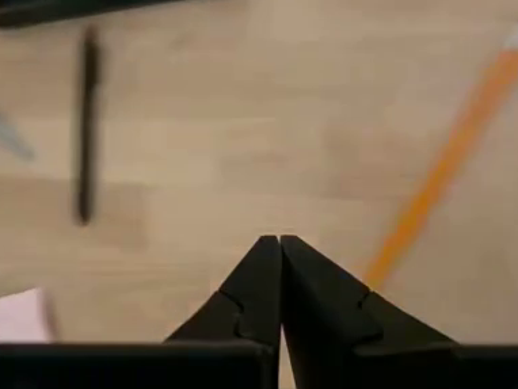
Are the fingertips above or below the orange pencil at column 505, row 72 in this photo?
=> Below
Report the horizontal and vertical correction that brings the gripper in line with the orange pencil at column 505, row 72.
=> Right: 13.3 cm, up: 2.8 cm
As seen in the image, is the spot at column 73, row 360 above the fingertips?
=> No
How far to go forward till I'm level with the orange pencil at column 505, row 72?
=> 14.0 cm
